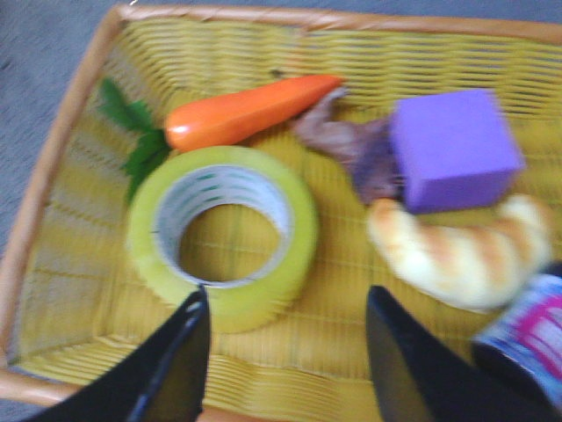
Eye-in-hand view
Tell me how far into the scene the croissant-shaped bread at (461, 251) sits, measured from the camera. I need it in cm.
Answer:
It's roughly 26 centimetres from the lens.
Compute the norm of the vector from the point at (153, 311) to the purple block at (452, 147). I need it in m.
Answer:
Somewhere around 0.22 metres.
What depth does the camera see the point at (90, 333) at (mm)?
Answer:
272 millimetres from the camera.
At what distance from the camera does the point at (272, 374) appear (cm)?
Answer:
25 centimetres from the camera.
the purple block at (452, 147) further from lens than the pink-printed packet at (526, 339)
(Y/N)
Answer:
Y
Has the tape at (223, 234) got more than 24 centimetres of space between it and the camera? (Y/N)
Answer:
Y
